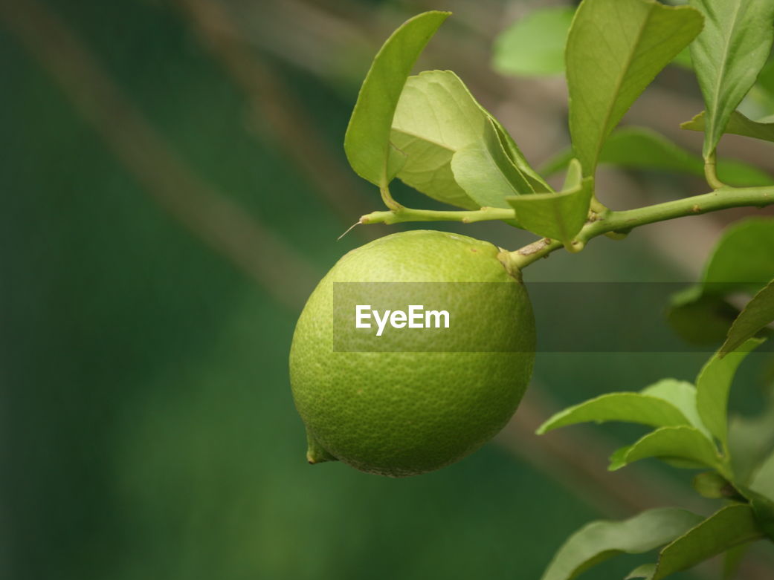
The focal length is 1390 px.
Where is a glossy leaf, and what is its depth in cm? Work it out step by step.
Pixel: (386, 99)
Edge pixels: (359, 173), (421, 13)
Size in pixels = √((421 - 359)² + (173 - 13)²) = 172 px
Actual size ≈ 4.1 cm
Distance from the camera = focal length · actual size / size in pixels = 1390 · 4.1 / 172 = 33.1 cm
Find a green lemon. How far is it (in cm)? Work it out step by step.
Pixel: (407, 365)
Edge pixels: (308, 457), (503, 258)
Size in pixels = √((503 - 308)² + (457 - 258)²) = 279 px
Actual size ≈ 6.9 cm
Distance from the camera = focal length · actual size / size in pixels = 1390 · 6.9 / 279 = 34.4 cm
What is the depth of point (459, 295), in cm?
34.3
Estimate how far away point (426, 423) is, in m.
0.340
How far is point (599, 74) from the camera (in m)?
0.329
